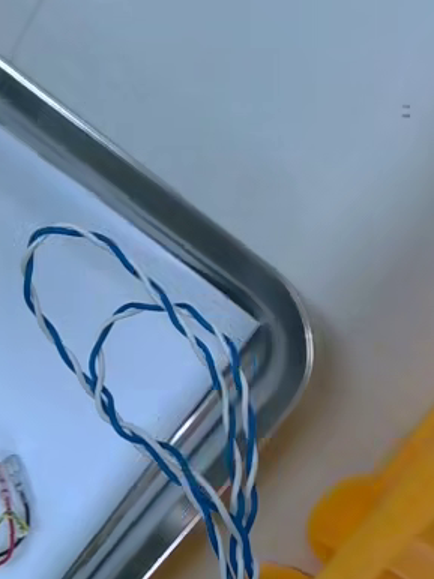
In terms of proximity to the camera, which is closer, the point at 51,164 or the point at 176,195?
the point at 176,195

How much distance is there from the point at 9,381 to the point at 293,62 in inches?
7.03

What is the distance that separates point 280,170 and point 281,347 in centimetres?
7.0

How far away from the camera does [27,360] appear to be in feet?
0.86

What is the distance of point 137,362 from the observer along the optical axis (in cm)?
25.6

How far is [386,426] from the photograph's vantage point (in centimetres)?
25.1

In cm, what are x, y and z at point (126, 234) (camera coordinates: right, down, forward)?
(-3.7, -2.2, 24.8)

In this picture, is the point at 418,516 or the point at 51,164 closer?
the point at 418,516

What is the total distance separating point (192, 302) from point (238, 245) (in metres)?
0.04

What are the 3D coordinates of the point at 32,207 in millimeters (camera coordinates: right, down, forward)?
(-76, -33, 251)

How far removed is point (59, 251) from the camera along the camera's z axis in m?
0.25

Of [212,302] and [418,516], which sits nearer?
[418,516]

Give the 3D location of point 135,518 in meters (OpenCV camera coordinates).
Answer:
(-0.037, 0.104, 0.263)

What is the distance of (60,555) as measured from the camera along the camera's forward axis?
0.902 feet

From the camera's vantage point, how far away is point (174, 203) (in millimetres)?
223

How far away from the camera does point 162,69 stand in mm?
239

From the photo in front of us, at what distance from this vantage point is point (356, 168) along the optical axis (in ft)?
0.77

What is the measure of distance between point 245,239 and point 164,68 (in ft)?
0.24

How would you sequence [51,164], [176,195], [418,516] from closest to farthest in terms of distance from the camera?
[418,516]
[176,195]
[51,164]

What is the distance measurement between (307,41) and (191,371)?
139 millimetres

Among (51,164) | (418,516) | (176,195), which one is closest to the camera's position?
(418,516)

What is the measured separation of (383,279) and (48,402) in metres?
0.15

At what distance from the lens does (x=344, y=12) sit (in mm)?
228
